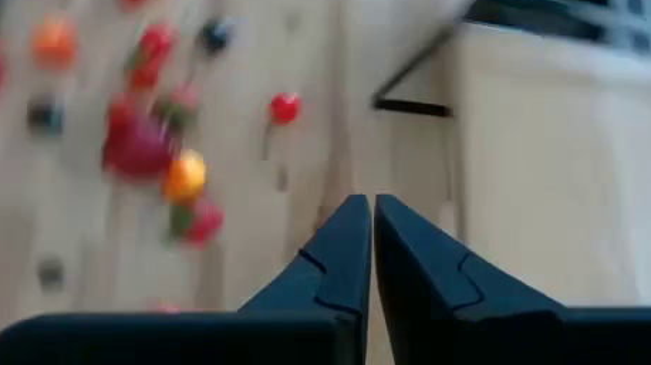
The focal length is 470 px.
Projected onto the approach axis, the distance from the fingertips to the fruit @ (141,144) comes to 20 cm.
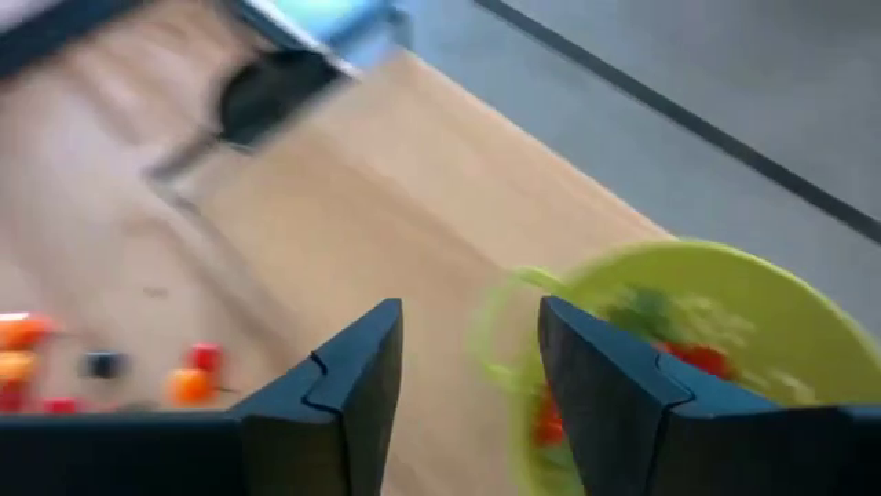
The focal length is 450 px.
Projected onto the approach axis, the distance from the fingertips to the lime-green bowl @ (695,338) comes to 10 cm.
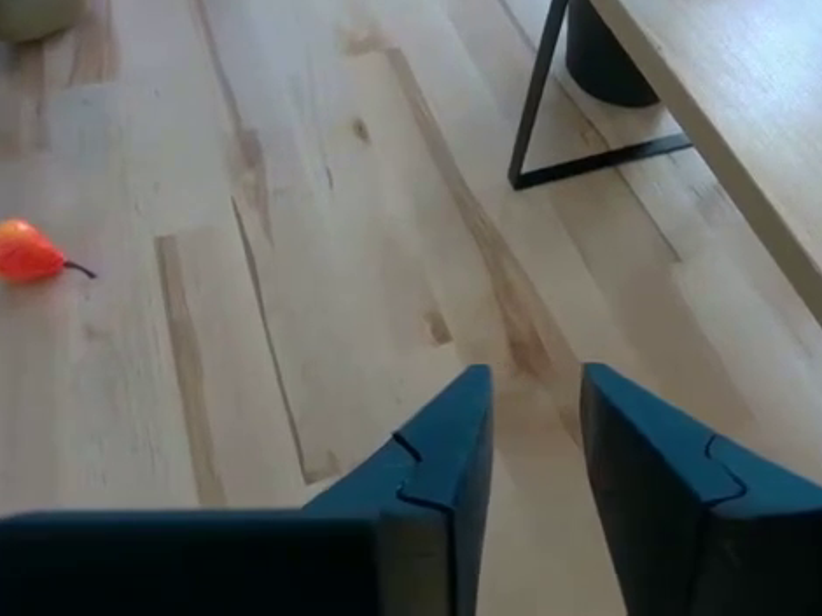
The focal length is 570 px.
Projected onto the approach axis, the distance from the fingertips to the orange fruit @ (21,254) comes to 16 cm.
